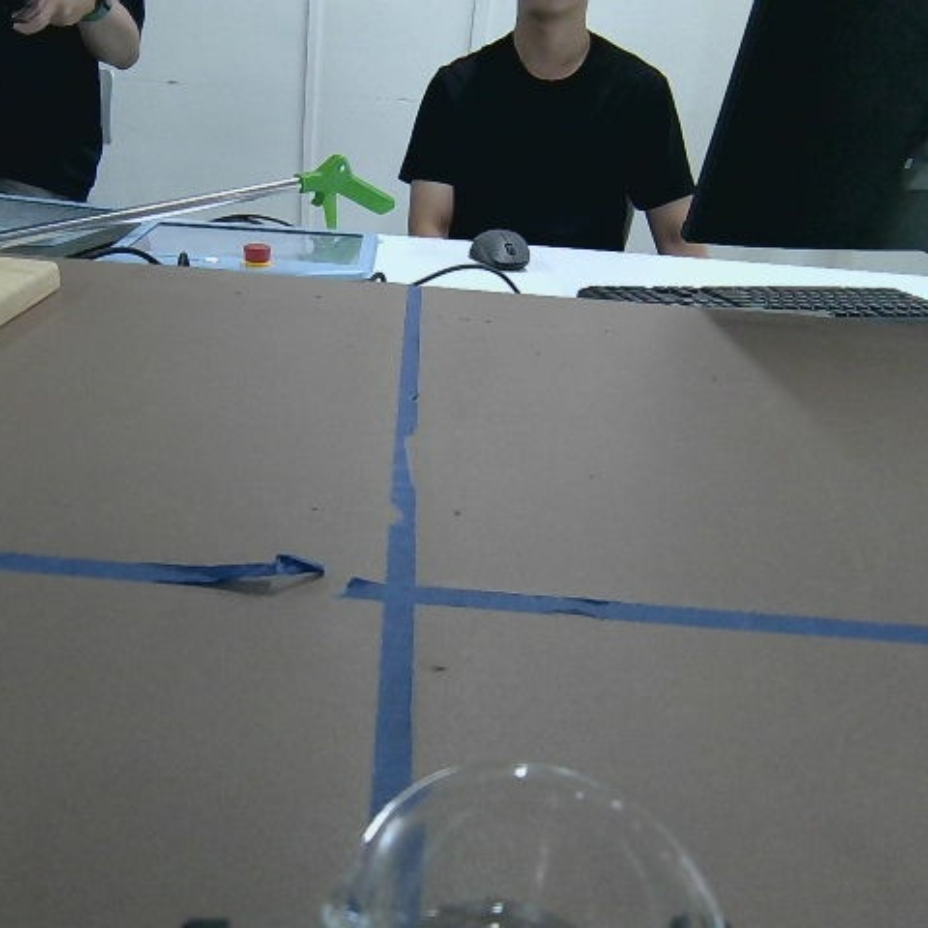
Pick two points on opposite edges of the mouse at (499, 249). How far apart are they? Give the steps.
Actual span: about 7.7 cm
Edges: (470, 249), (528, 249)
Apparent span = 528 - 470 = 58 px
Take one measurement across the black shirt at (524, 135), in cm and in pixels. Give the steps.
Actual span: about 49.4 cm
Edges: (414, 127), (684, 148)
Apparent span = sqrt((684 - 414)^2 + (148 - 127)^2) = 271 px
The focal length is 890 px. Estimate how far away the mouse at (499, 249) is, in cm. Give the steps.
Depth = focal length * actual span / apparent span = 890 * 7.7 / 58 = 118.2 cm
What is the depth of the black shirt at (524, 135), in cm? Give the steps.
Depth = focal length * actual span / apparent span = 890 * 49.4 / 271 = 162.2 cm
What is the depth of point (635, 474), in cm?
39.0
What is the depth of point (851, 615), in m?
0.302
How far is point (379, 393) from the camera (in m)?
0.456
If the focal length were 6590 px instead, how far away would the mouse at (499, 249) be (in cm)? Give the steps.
Depth = focal length * actual span / apparent span = 6590 * 7.7 / 58 = 874.9 cm
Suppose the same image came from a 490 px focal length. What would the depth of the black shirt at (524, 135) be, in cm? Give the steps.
Depth = focal length * actual span / apparent span = 490 * 49.4 / 271 = 89.3 cm
